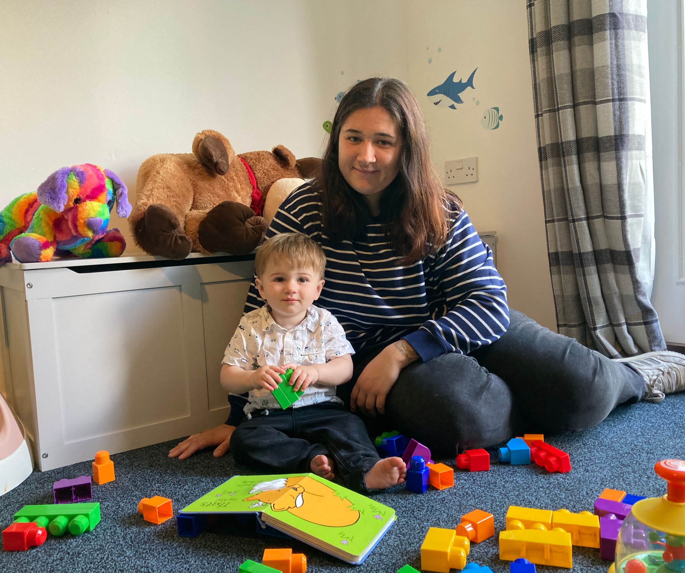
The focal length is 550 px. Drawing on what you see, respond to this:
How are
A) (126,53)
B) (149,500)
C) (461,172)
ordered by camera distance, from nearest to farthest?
(149,500) → (126,53) → (461,172)

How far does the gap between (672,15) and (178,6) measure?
1.53 m

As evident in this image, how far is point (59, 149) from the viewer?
1542 millimetres

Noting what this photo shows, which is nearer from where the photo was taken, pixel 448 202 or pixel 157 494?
pixel 157 494

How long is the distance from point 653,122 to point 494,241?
2.09ft

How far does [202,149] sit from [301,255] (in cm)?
56

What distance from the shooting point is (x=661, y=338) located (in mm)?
1639

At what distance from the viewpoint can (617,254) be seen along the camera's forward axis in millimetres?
1666

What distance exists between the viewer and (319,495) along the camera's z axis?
2.81 ft

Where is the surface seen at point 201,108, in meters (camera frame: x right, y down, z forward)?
(-0.46, -0.59, 1.81)

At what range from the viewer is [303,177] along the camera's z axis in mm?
1809

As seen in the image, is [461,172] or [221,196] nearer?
[221,196]

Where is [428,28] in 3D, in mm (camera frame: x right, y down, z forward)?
(356, -1065, 2270)

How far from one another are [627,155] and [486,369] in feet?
2.94

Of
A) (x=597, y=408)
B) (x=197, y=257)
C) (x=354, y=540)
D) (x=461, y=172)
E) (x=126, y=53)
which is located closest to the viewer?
(x=354, y=540)

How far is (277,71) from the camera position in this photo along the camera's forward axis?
78.4 inches

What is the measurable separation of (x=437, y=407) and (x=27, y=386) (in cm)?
90

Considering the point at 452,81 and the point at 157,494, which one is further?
the point at 452,81

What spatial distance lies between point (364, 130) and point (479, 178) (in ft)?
3.57

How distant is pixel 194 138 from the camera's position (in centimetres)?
158

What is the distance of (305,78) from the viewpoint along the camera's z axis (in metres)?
2.08

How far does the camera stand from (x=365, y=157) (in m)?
1.17

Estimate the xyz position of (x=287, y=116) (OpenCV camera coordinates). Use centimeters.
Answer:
(-20, -63, 202)
